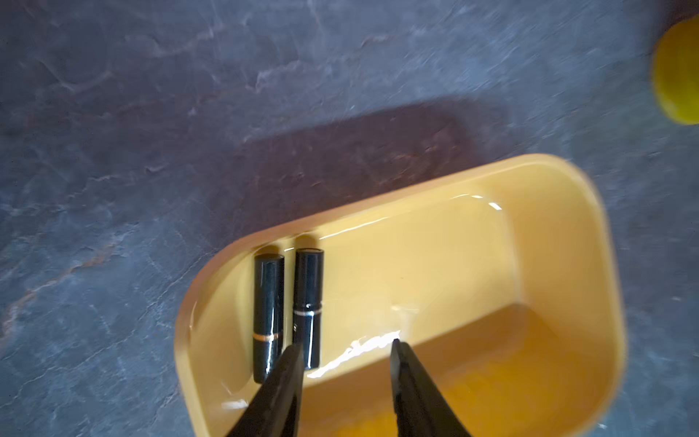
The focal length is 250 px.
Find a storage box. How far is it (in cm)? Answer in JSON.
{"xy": [567, 234], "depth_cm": 16.4}
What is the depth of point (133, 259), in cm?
16.7
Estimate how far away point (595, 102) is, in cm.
22.3
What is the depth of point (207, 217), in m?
0.174
